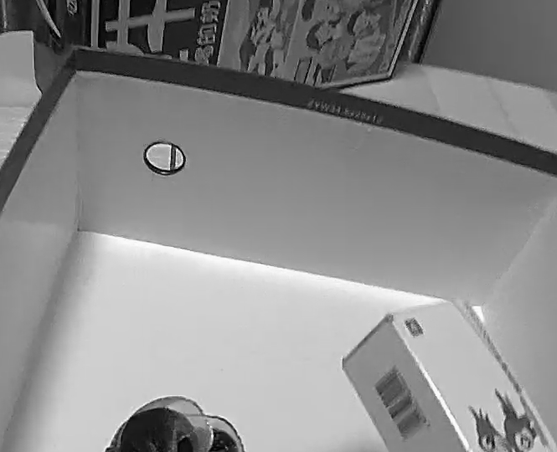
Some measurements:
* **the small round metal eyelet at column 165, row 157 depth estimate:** 29 cm
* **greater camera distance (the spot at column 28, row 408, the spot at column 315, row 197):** the spot at column 315, row 197
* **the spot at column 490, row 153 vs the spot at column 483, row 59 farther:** the spot at column 483, row 59
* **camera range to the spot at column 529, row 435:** 16 cm
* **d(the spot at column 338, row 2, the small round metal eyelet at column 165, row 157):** 20 cm
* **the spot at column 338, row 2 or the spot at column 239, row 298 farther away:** the spot at column 338, row 2
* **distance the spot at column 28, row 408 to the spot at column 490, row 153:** 24 cm
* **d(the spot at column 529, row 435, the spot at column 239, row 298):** 19 cm
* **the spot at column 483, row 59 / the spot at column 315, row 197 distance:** 105 cm
